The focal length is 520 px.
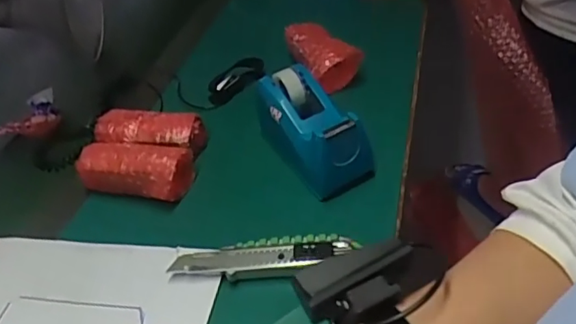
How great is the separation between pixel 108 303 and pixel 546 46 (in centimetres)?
57.4

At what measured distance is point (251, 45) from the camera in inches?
41.43

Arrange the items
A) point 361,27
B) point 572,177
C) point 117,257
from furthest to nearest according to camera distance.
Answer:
point 361,27 > point 117,257 > point 572,177

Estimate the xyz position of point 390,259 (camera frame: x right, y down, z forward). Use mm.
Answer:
(60, 57, 302)

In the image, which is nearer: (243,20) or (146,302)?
(146,302)

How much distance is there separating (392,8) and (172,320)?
638 mm

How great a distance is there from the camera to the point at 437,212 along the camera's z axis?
1.34 meters

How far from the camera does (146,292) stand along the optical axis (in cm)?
43.3

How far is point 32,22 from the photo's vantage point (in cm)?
72.7

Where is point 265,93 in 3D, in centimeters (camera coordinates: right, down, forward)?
(-2.1, -6.7, 50.9)

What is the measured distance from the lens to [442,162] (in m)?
1.47

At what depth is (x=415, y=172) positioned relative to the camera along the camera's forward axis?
1366mm

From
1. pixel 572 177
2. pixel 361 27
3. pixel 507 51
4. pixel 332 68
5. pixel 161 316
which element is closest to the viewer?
pixel 572 177

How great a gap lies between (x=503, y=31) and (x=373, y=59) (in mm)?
368

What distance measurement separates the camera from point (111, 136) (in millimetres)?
543

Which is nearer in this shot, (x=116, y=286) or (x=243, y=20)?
(x=116, y=286)

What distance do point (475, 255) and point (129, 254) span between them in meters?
0.29

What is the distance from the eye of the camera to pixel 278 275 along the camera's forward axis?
0.42 meters

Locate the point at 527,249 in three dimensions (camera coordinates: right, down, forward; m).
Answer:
(0.152, 0.056, 0.322)

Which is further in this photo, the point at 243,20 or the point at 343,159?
the point at 243,20

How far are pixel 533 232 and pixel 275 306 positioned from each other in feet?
0.66

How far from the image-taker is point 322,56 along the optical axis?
0.58 meters

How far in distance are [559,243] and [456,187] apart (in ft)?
3.56
